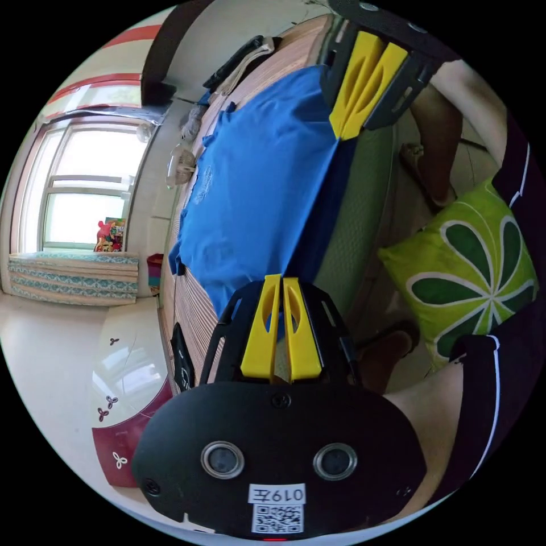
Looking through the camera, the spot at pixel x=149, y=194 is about 5 ft away.
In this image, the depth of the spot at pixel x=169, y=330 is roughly 4 ft.
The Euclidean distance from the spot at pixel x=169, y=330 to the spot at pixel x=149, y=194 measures 6 ft.
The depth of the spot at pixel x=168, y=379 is 3 ft.
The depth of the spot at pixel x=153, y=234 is 6 ft.
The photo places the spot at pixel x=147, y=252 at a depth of 6 ft.
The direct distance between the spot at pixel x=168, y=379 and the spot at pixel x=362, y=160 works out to 5 ft.
